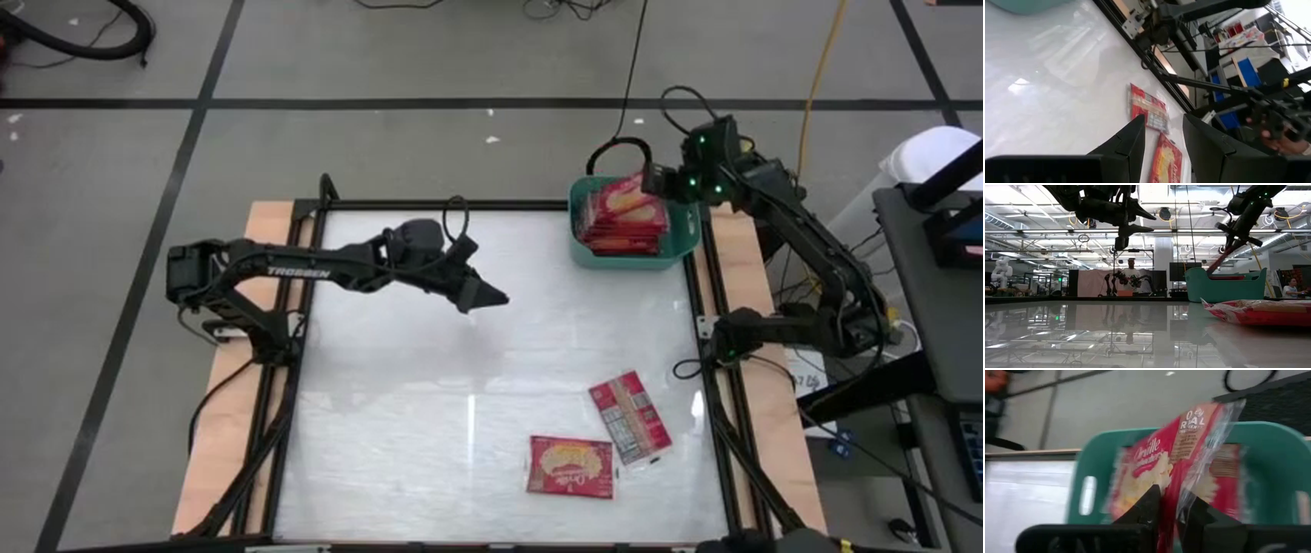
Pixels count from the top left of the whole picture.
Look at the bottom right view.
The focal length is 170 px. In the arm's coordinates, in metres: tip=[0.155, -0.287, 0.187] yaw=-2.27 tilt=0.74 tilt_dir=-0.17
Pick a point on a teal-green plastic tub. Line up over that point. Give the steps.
Teal-green plastic tub: pixel (1275, 466)
Where the gripper would land: (1203, 500)
Gap right in the image ~ 0.092 m
Gap up in the image ~ 0.033 m
Image right, in the arm's axes = (cos(yaw), sin(yaw)) = (cos(-2.27), sin(-2.27)) = (-0.644, -0.765)
Image up, in the arm's axes = (-sin(yaw), cos(yaw)) = (0.765, -0.644)
Move = gap right * image right + gap up * image up = 0.092 * (-0.644, -0.765) + 0.033 * (0.765, -0.644) = (-0.034, -0.092) m
New position = tip + move = (0.155, -0.287) + (-0.034, -0.092) = (0.121, -0.379) m
Distance to move = sqrt((-0.034)**2 + (-0.092)**2) = 0.098 m
Lined up before the move (within 0.02 m)? 0.098 >= 0.02, so no
